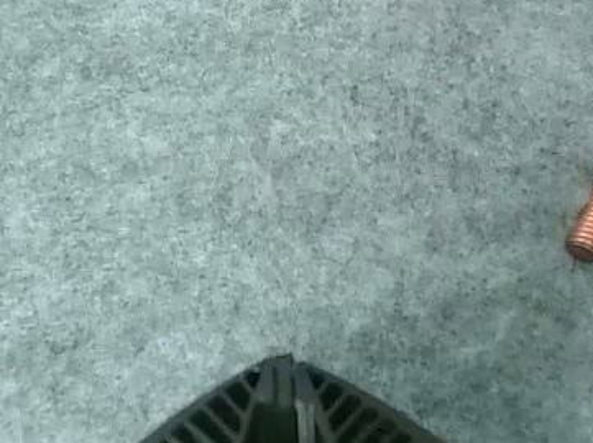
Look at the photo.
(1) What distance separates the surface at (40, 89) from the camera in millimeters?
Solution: Around 213 millimeters.
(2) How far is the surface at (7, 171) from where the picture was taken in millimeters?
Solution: Around 202 millimeters.
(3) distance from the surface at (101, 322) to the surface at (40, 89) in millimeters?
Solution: Around 73 millimeters.
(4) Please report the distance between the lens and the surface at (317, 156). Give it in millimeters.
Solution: Around 199 millimeters.
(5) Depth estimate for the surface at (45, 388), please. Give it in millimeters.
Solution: Around 175 millimeters.
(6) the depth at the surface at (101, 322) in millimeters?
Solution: Around 181 millimeters.
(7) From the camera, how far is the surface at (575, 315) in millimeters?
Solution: Around 175 millimeters.
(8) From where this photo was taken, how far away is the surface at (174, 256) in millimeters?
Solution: Around 188 millimeters.
